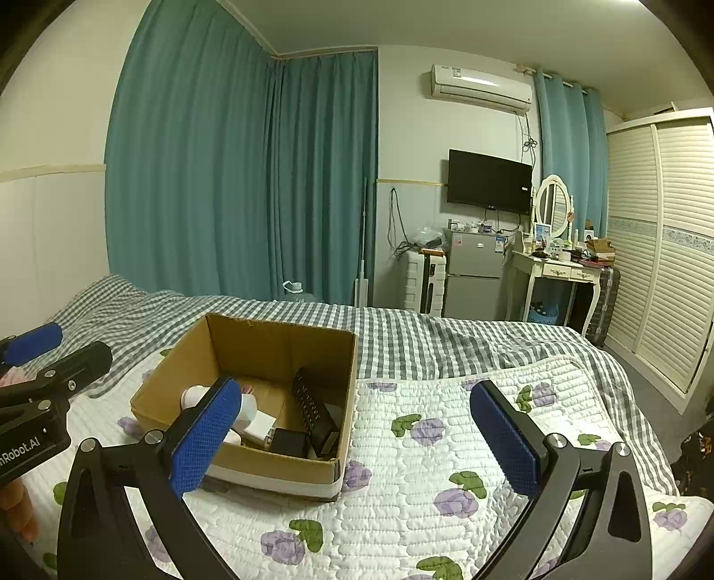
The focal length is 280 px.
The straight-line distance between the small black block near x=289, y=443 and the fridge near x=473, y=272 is 70.3 inches.
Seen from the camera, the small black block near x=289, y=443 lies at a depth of 10.3 inches.
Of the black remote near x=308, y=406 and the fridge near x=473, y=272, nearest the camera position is the black remote.
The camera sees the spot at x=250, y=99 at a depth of 62.3 inches.
